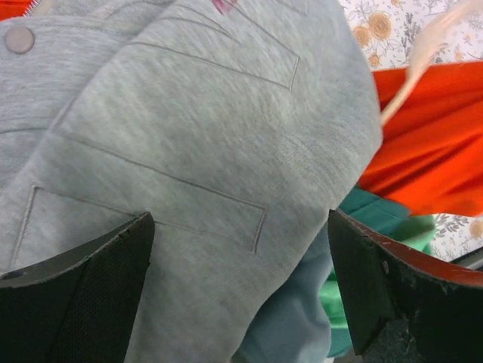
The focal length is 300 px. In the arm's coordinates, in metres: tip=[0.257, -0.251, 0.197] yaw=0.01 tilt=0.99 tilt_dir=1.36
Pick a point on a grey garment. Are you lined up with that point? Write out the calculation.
Grey garment: pixel (230, 125)
Going straight down, the gripper lands at: (241, 221)
Error right in the picture ≈ -0.008 m
Error up in the picture ≈ 0.048 m
Picture right, in the arm's axes = (cos(yaw), sin(yaw)) = (cos(0.01), sin(0.01)) = (1.000, 0.010)
Picture up, in the arm's axes = (-sin(yaw), cos(yaw)) = (-0.010, 1.000)
Move = error right * picture right + error up * picture up = -0.008 * (1.000, 0.010) + 0.048 * (-0.010, 1.000) = (-0.008, 0.048) m
Goal = tip + move = (0.257, -0.251) + (-0.008, 0.048) = (0.249, -0.203) m
Length of the move = sqrt((-0.008)^2 + 0.048^2) = 0.049 m
Lined up (within 0.02 m)? 0.049 >= 0.02, so no
